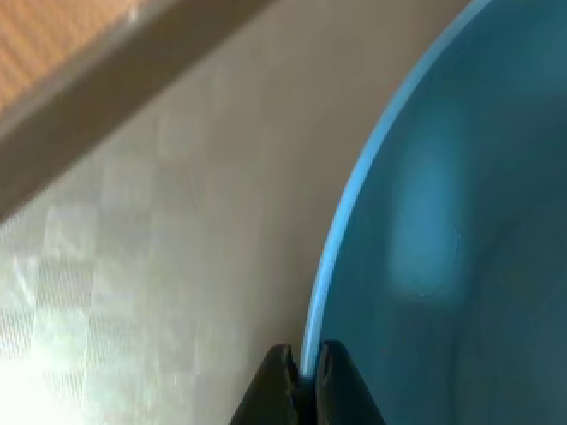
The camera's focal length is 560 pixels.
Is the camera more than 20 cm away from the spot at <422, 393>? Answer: No
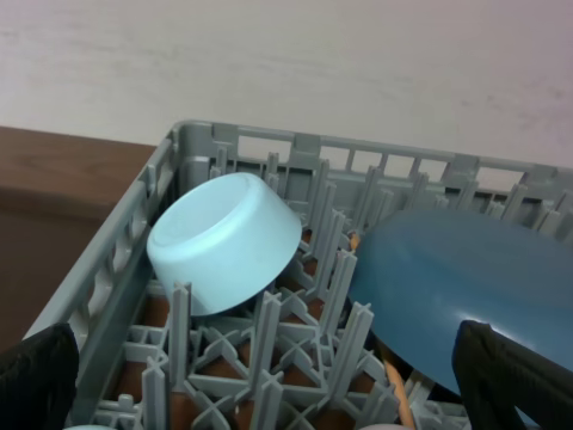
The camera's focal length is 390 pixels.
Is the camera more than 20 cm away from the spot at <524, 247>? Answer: Yes
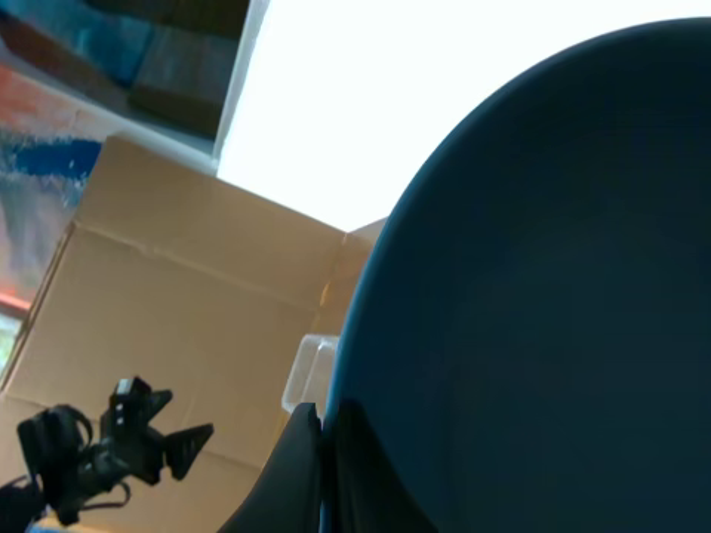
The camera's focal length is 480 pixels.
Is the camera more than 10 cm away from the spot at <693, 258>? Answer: Yes
